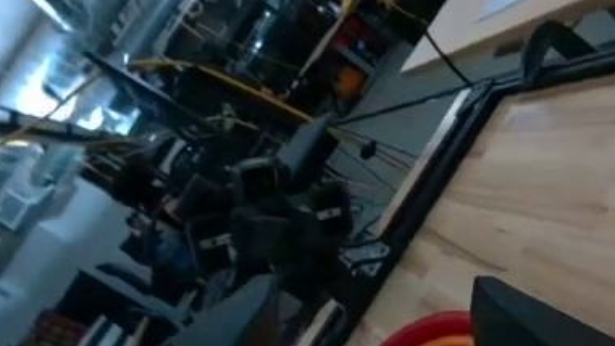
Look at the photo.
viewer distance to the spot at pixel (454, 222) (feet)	2.2
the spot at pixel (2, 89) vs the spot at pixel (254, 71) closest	spot at pixel (2, 89)
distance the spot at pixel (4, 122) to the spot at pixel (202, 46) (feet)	7.5
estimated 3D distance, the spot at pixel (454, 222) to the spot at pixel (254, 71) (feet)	14.6
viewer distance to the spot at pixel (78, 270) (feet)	13.2
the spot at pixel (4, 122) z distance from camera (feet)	9.4
